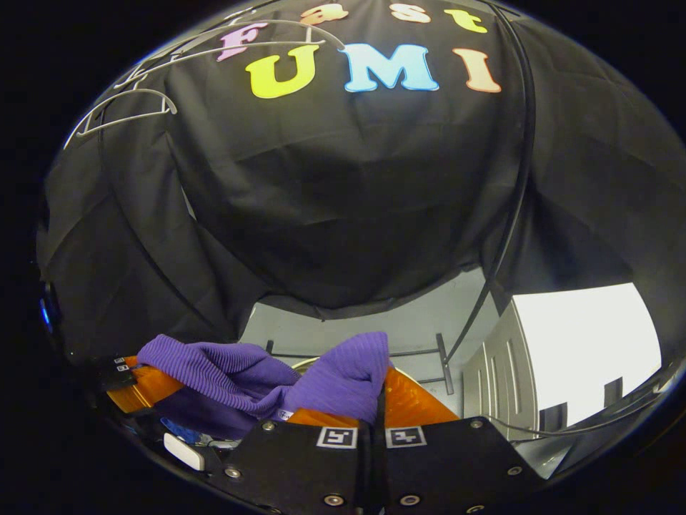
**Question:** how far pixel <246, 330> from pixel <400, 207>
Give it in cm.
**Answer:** About 113.6 cm, straight-line.

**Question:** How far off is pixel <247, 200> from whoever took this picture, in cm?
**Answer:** Roughly 91.6 cm from the viewpoint.

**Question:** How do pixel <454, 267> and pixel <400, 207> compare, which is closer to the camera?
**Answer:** Pixel <400, 207>.

